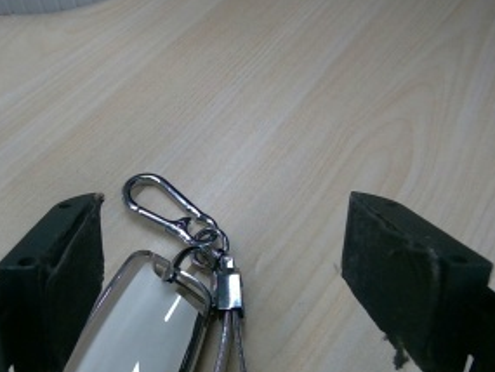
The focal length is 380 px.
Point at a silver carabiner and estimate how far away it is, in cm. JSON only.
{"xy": [211, 233], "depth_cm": 15.3}
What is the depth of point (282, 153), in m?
0.177
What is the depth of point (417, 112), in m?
0.188
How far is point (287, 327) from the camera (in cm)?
13.9
